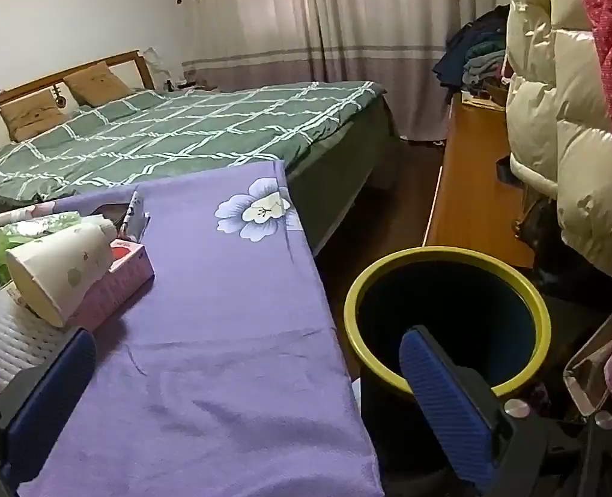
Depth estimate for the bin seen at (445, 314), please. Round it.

48 centimeters

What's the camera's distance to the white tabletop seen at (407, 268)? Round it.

Not in this picture

